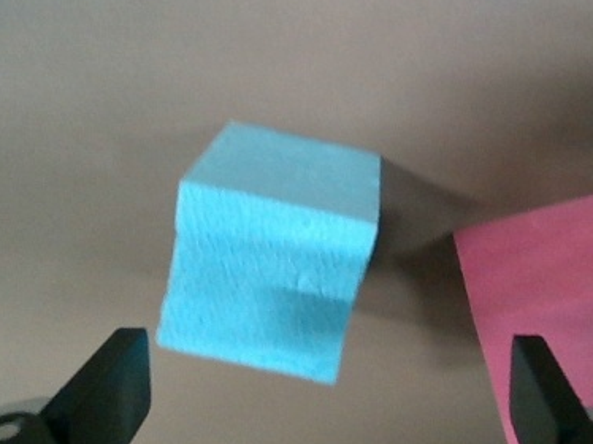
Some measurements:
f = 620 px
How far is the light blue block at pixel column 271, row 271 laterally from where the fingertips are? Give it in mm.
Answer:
19 mm to the left
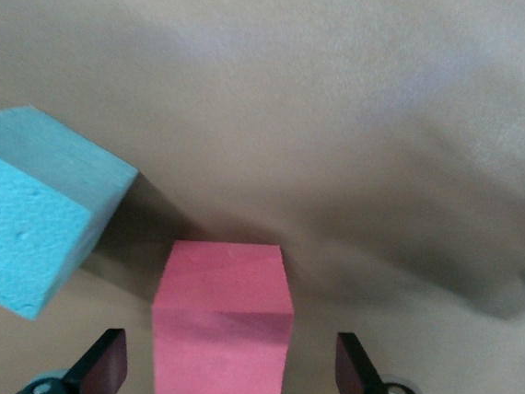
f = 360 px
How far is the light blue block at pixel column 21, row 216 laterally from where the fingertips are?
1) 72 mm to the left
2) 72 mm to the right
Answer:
1)
